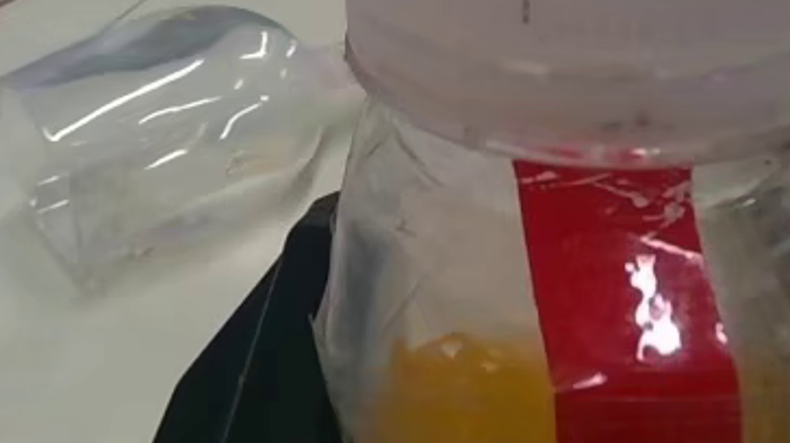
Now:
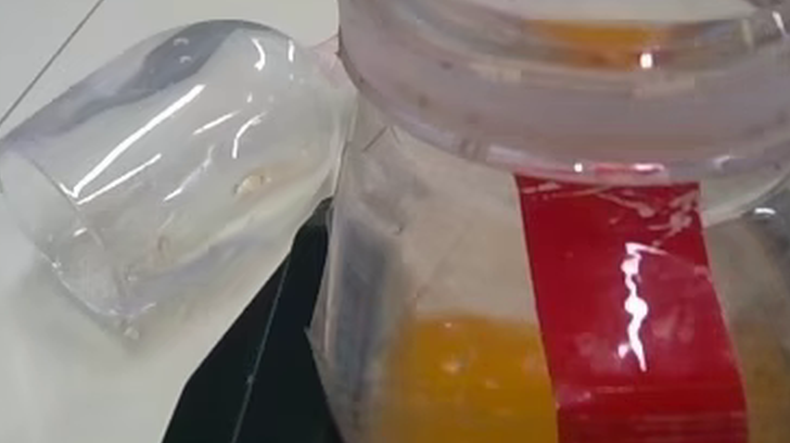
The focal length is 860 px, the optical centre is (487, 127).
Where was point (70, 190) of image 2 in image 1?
[52, 135]
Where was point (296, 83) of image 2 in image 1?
[288, 80]
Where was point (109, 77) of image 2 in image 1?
[119, 42]
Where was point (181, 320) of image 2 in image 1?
[139, 280]
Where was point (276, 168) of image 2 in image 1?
[258, 154]
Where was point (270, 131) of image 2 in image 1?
[258, 118]
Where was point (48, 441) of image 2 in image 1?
out of view
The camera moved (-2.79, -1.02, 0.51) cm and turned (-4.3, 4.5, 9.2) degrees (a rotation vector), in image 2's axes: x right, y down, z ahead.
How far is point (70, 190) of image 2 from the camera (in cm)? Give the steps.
In image 1: (52, 135)
Lens distortion: small
Corrected for the turn = (52, 135) rotated by (4.3, -4.5, -9.2) degrees = (-34, 148)
Disparity in x = -34 − 70 = -104 px
Pixels from centre = -34 − 487 = -521 px
Depth = (focal length × move right − pixels from centre × move ahead) / disparity = (860 × (-2.79) − (-521) × 0.51) / (-104) = (-2399.4 − (-265.71)) / (-104) = -2133.69 / (-104) = 20.5 cm
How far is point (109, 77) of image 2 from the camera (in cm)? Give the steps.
In image 1: (119, 42)
Lens distortion: small
Corrected for the turn = (119, 42) rotated by (4.3, -4.5, -9.2) degrees = (18, 41)
Disparity in x = 18 − 109 = -91 px
Pixels from centre = 18 − 487 = -469 px
Depth = (focal length × move right − pixels from centre × move ahead) / disparity = (860 × (-2.79) − (-469) × 0.51) / (-91) = (-2399.4 − (-239.19)) / (-91) = -2160.21 / (-91) = 23.7 cm
